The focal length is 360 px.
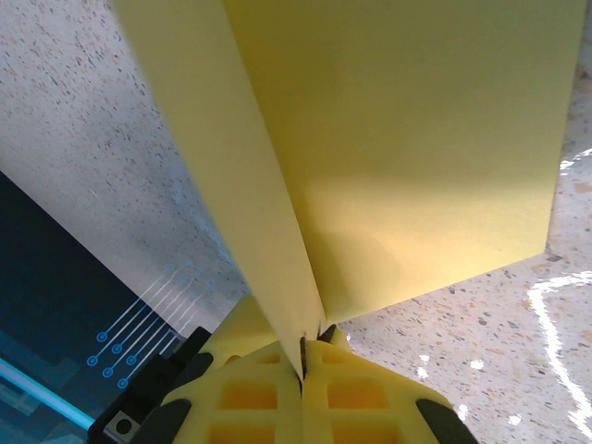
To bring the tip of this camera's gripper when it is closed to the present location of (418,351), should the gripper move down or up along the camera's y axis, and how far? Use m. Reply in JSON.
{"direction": "down", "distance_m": 0.024}

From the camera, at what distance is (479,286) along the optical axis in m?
0.111

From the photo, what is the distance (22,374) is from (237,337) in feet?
2.130

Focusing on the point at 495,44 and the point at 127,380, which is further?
the point at 127,380

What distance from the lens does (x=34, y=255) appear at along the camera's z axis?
0.576 metres

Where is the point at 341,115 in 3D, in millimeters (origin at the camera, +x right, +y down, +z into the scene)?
(11, -27, 89)

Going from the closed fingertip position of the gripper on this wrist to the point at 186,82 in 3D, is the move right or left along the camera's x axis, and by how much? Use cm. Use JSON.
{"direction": "left", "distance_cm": 1.7}

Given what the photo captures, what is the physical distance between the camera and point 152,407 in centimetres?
16.3

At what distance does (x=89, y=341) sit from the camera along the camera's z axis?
24.86 inches

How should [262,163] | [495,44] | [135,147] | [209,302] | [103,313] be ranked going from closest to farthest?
[495,44] → [262,163] → [135,147] → [209,302] → [103,313]

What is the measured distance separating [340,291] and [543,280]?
0.222 feet

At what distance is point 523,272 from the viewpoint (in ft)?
0.319

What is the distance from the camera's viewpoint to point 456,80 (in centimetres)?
7.1

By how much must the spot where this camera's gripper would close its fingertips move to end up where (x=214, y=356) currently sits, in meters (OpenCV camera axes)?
(-0.031, 0.011, 0.034)

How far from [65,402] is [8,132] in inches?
19.47

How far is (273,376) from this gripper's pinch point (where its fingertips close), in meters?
0.023

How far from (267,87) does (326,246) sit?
58mm

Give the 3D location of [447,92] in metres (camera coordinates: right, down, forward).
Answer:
(0.031, -0.028, 0.074)

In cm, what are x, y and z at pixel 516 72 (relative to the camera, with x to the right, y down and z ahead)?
(4.0, -2.8, 6.5)

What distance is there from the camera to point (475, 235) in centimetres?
9.7

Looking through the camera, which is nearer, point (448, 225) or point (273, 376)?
point (273, 376)

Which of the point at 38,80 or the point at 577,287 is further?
the point at 38,80

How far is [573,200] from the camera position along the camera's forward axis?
7.5 centimetres

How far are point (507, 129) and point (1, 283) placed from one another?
711 mm

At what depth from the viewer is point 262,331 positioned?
0.125 metres

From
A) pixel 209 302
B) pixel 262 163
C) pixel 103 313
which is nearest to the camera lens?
pixel 262 163

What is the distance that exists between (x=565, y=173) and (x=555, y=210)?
1.0 centimetres
